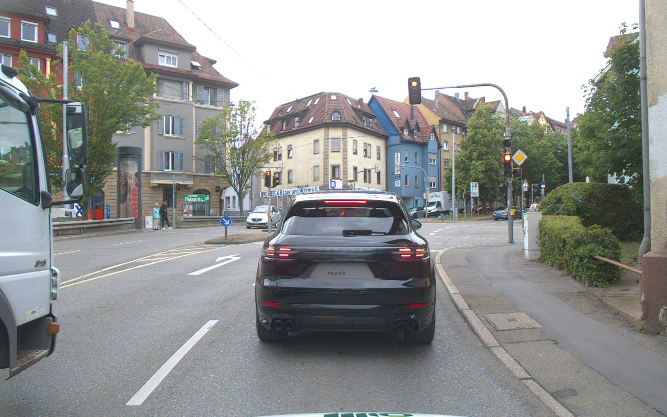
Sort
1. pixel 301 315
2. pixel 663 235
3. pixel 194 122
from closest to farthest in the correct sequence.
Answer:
pixel 301 315
pixel 663 235
pixel 194 122

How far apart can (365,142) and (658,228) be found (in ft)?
223

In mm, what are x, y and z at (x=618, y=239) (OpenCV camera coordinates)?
(4448, 521, 8933)

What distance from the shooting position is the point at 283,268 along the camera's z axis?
5593mm

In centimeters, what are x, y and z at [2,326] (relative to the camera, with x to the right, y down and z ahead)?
(-216, 74, 360)

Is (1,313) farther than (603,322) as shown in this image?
No

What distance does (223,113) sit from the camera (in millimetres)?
52020

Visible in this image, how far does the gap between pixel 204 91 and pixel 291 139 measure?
1975cm

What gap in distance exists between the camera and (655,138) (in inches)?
246

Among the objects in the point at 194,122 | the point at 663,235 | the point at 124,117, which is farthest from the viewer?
the point at 194,122

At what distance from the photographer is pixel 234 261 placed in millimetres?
14715

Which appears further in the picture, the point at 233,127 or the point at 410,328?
the point at 233,127

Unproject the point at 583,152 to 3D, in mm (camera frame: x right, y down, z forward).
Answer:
(7333, -1511, 16804)

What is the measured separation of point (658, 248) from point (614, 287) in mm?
2125

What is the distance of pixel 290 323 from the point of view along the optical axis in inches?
218

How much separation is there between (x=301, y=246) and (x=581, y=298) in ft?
15.4

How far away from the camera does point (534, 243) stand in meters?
12.9

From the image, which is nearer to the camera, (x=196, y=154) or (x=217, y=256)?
(x=217, y=256)

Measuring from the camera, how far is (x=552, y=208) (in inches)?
625

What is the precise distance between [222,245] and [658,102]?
16.2 m

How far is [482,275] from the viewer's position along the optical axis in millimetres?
10856

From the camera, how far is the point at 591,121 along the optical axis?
17.1 metres

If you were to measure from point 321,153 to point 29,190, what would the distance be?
6606 centimetres
